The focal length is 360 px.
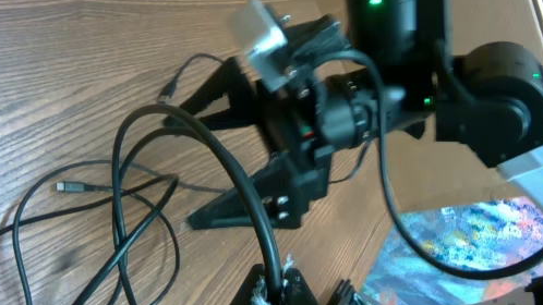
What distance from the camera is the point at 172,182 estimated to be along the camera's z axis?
47.4 cm

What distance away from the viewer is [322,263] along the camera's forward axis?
0.68 metres

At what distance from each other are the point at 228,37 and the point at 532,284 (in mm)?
563

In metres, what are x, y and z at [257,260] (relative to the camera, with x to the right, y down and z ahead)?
(-0.021, 0.170, 0.552)

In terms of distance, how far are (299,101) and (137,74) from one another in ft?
1.01

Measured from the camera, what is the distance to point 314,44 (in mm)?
206

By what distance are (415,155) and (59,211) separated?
2.781 ft

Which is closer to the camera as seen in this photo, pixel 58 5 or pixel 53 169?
pixel 53 169

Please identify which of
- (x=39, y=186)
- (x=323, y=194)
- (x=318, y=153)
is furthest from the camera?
(x=39, y=186)

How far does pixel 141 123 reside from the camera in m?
0.46

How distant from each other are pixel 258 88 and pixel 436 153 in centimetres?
77.4

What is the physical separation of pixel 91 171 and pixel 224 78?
21.9 centimetres

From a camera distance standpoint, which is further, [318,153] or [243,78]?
[243,78]

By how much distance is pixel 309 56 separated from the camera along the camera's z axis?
0.21m

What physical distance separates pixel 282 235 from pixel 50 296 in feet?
1.17

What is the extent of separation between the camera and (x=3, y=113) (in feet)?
1.15

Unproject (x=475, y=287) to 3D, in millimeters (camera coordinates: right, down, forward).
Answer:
(598, 394, 1007)

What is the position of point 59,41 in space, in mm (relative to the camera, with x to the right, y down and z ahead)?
(-242, -126, 409)

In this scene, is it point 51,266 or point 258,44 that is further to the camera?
point 51,266

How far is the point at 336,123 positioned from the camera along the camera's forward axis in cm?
25.5

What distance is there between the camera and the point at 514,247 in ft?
2.98

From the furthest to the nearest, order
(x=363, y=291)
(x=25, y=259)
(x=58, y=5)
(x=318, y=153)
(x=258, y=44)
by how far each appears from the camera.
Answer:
1. (x=363, y=291)
2. (x=58, y=5)
3. (x=25, y=259)
4. (x=318, y=153)
5. (x=258, y=44)

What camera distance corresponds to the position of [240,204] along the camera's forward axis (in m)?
0.24
